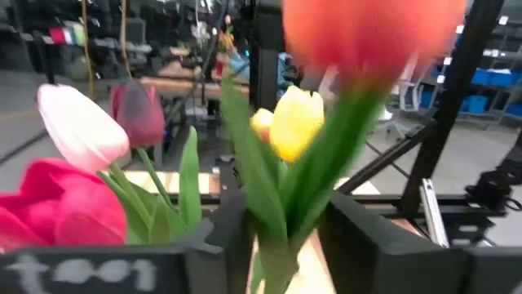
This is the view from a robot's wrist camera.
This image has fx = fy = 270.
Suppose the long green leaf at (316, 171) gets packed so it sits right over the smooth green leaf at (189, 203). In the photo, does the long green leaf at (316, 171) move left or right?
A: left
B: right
A
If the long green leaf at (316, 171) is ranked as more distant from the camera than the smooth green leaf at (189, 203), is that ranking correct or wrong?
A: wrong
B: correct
A
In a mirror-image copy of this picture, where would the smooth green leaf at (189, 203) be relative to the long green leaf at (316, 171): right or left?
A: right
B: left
A
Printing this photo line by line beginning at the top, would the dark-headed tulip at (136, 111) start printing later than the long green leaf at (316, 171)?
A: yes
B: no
B
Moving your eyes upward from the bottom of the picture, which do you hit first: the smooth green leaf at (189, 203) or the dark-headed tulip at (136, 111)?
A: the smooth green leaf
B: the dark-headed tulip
A
